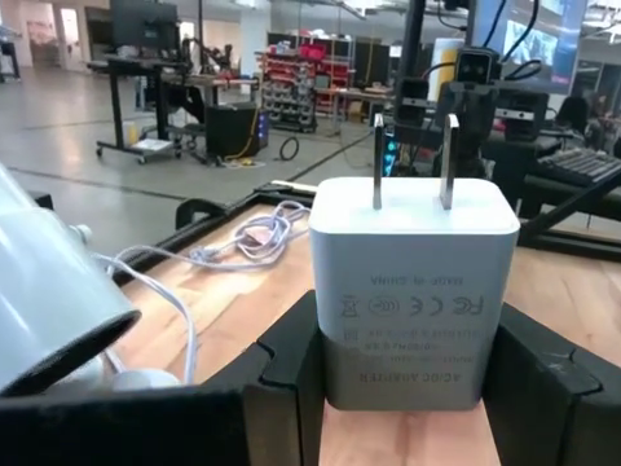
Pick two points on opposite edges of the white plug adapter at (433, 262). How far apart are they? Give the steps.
Actual size ≈ 3.6 cm
Edge pixels: (312, 262), (510, 262)
Apparent size = 510 - 312 = 198 px
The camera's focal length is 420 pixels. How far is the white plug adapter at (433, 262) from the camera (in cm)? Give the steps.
Depth = focal length * actual size / apparent size = 420 * 3.6 / 198 = 7.6 cm
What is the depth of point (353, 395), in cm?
8.8
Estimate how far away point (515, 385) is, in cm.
7.8
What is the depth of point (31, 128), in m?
4.273
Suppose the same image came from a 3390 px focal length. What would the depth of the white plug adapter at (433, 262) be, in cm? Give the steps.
Depth = focal length * actual size / apparent size = 3390 * 3.6 / 198 = 61.6 cm
